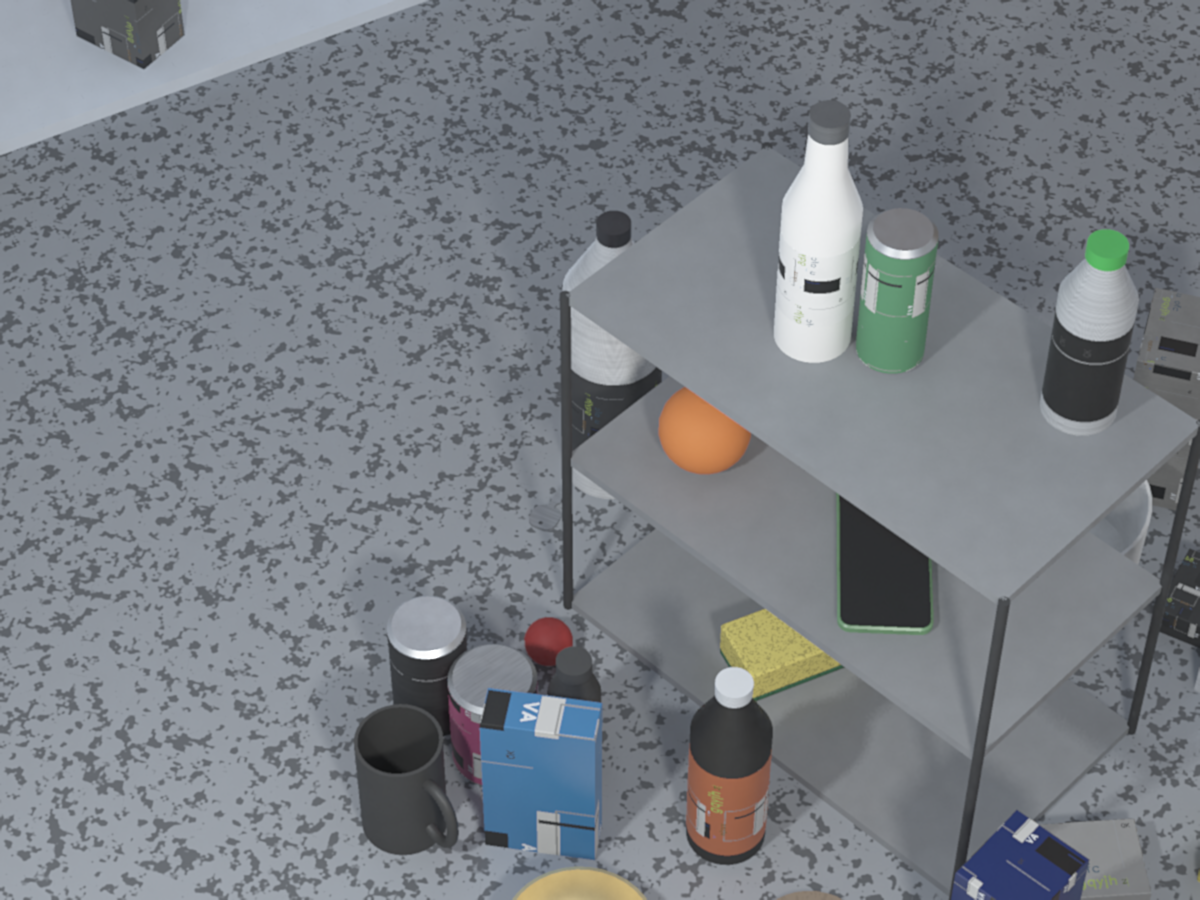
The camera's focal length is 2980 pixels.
Checking: how far is the can seen at [425, 653] from my camera right now?
approx. 246 centimetres

From where the camera is, is the bottle seen at [819, 244] the more distant one compared to the ball seen at [547, 640]?
nope

What distance is pixel [1070, 631] from the camera at?
approx. 238 centimetres

